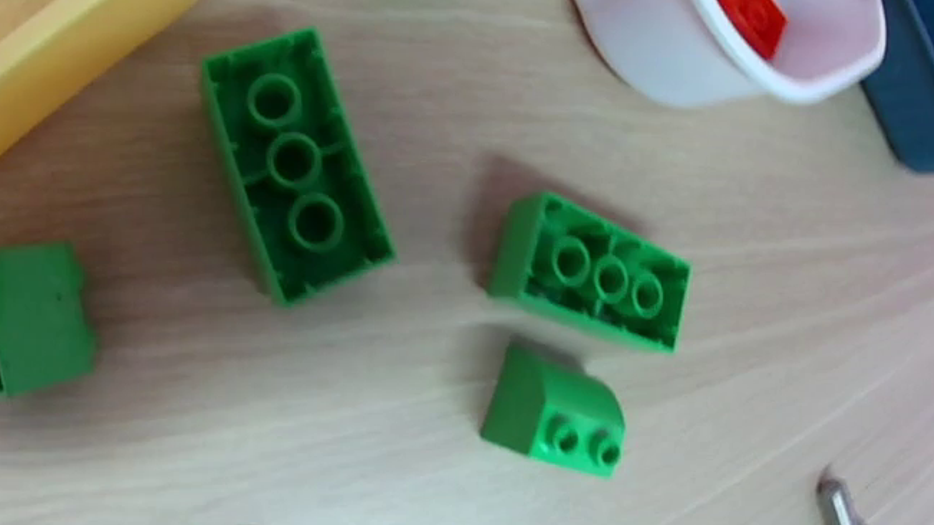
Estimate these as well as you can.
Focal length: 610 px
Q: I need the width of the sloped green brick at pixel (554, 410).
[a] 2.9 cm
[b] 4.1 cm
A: b
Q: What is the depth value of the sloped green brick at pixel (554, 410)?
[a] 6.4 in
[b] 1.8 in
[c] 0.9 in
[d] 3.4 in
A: a
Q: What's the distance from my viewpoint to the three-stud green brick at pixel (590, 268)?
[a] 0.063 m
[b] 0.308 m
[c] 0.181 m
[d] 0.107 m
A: c
